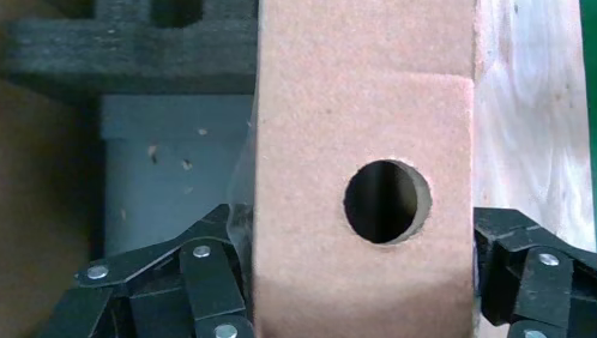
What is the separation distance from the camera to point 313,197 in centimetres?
11.5

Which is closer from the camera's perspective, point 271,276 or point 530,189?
point 271,276

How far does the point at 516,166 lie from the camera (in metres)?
0.471

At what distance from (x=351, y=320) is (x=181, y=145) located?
38.1 centimetres

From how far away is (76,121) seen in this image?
0.515 meters

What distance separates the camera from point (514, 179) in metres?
0.471

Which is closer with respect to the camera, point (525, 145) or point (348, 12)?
point (348, 12)

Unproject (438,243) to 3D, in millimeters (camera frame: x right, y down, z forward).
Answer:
(32, 17, 117)

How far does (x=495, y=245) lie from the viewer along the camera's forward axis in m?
0.121

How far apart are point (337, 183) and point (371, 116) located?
0.017m

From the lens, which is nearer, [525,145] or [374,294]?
[374,294]

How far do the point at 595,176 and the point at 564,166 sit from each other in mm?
39

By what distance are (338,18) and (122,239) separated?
1.355 ft

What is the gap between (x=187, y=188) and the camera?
0.478 meters

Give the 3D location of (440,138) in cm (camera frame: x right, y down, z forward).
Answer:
(3.2, -0.7, 11.7)

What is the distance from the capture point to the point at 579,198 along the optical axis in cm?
47.4

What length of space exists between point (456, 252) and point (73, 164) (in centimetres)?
46.5

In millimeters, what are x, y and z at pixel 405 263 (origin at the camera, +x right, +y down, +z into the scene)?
(24, 21, 117)

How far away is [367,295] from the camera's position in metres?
0.116

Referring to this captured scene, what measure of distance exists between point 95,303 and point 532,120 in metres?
0.455

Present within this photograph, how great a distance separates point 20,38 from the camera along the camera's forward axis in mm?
392
